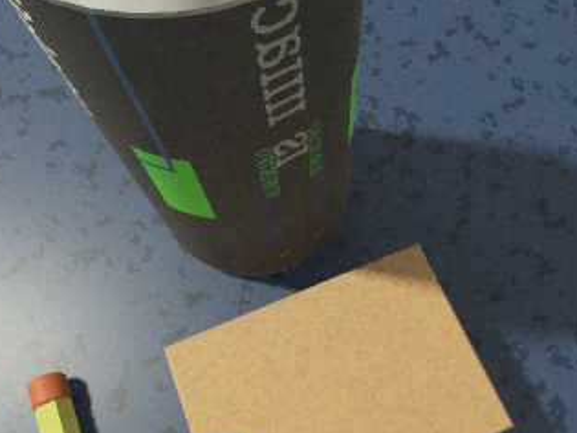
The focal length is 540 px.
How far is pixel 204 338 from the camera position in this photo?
145mm

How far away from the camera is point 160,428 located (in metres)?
0.17

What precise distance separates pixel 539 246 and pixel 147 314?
5.42 inches

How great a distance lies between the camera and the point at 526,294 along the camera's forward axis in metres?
0.17

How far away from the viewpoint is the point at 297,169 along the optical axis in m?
0.13

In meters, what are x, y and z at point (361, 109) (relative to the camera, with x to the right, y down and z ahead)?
(0.029, -0.042, 0.211)

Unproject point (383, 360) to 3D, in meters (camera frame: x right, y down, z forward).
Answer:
(0.025, 0.038, 0.139)

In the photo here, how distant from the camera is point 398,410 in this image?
0.437ft

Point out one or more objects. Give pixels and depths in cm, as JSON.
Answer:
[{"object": "can", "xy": [200, 46], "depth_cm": 8.4}, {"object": "box", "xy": [337, 393], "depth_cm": 13.6}]

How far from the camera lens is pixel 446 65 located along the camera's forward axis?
21.8 cm

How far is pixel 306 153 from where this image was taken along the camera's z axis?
0.405ft

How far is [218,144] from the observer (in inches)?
4.26
